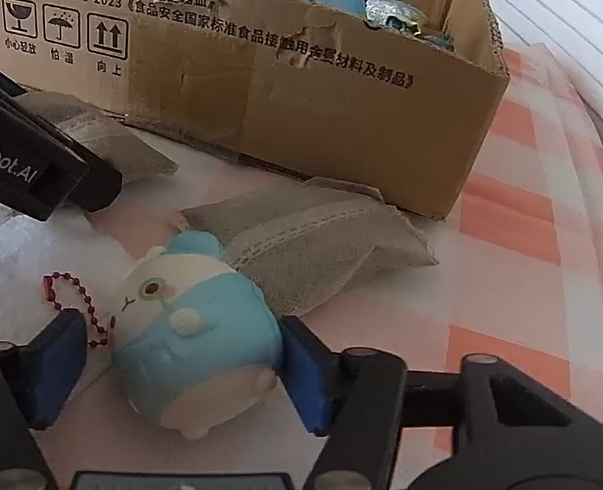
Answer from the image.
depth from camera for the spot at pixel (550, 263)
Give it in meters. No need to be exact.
Looks like 0.25 meters.
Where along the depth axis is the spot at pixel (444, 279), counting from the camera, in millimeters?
It's 222 millimeters away.
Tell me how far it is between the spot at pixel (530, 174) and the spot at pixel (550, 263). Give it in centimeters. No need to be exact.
Close to 8 centimeters.
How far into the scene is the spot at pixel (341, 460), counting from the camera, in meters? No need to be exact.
Somewhere near 0.07 meters.
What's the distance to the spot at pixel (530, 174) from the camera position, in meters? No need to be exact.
It's 0.30 meters away.
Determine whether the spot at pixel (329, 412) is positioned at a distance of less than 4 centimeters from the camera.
no
